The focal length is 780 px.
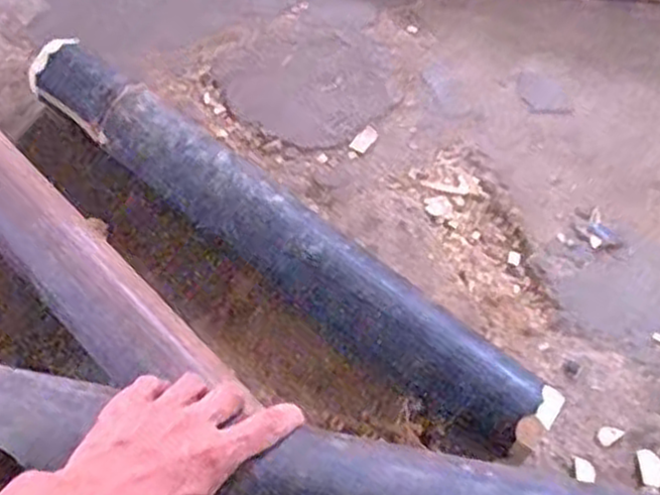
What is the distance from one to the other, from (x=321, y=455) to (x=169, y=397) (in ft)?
0.327

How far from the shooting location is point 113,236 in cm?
69.4

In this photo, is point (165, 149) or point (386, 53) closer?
point (165, 149)

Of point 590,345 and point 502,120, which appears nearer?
point 590,345

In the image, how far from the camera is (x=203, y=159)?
659 millimetres

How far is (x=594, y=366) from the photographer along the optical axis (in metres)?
0.679

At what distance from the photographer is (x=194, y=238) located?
26.32 inches

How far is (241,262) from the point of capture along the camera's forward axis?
0.660 m

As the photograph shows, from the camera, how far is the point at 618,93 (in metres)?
0.825

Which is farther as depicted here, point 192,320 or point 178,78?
point 178,78

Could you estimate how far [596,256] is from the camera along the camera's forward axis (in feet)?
2.397

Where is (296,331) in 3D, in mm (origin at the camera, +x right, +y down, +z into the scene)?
(-28, 70, 651)

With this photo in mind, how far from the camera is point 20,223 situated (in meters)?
0.625

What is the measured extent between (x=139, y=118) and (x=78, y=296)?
0.167 m

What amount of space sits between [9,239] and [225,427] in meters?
0.281

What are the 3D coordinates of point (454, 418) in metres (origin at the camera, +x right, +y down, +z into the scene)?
(0.096, 0.132, 0.607)

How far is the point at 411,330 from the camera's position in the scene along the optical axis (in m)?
0.622

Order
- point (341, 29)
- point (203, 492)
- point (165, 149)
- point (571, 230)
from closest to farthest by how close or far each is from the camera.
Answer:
1. point (203, 492)
2. point (165, 149)
3. point (571, 230)
4. point (341, 29)

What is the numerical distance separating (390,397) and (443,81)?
347 millimetres

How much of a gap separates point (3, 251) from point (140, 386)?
0.732 feet

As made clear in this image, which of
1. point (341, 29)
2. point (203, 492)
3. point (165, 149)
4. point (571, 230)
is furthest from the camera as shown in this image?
point (341, 29)

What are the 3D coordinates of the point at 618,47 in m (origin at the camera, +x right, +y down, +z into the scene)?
(0.308, -0.214, 0.849)

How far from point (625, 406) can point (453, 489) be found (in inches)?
10.32
